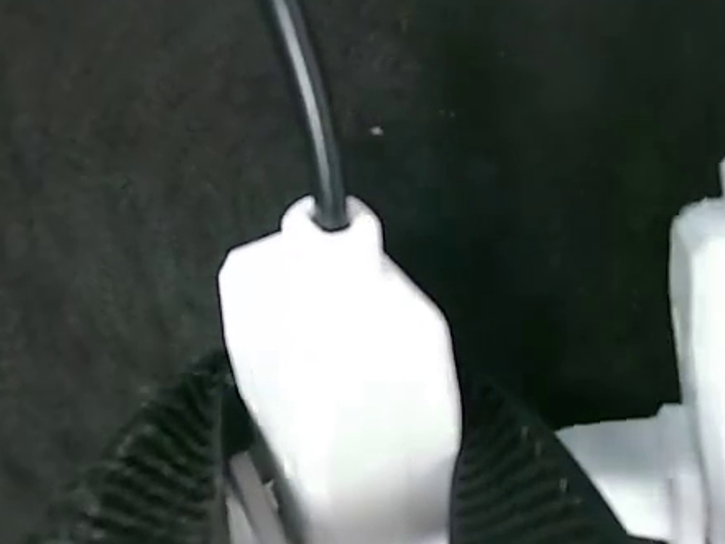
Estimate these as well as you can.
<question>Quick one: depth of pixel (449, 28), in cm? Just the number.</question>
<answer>10.3</answer>
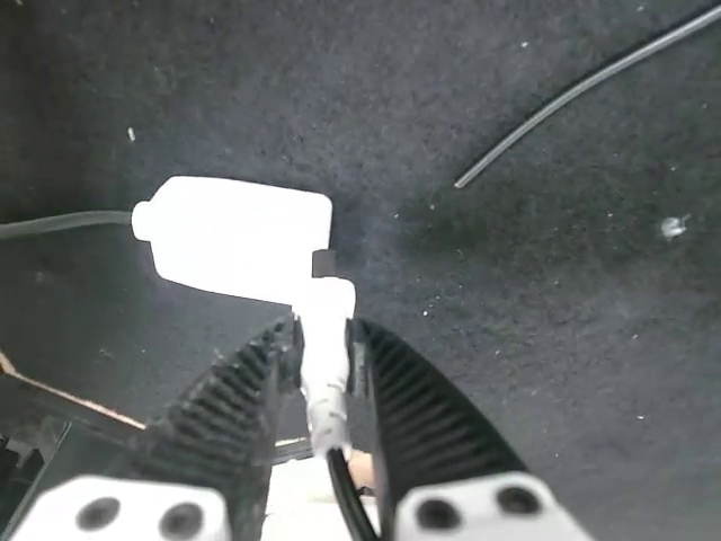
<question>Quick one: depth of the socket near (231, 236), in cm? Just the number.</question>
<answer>14.5</answer>
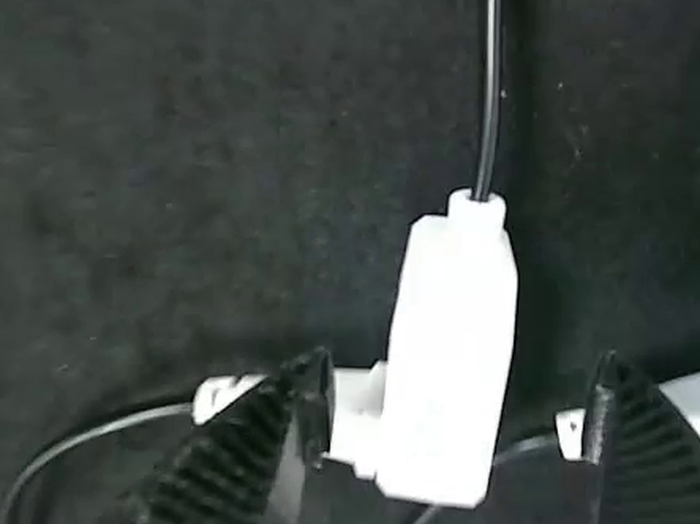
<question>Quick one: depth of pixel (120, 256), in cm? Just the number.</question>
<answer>15.0</answer>
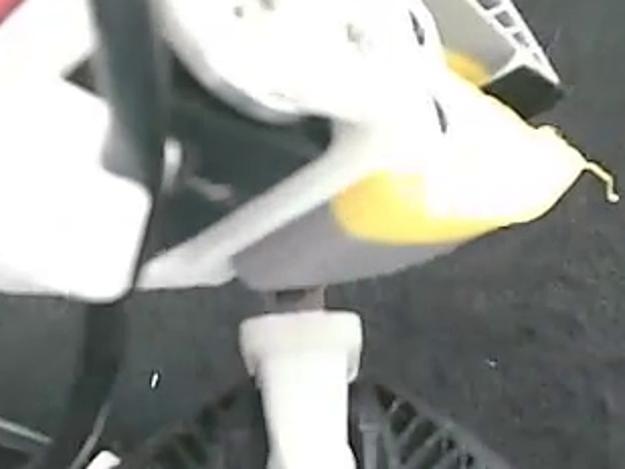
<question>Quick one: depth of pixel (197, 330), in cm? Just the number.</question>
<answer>20.4</answer>
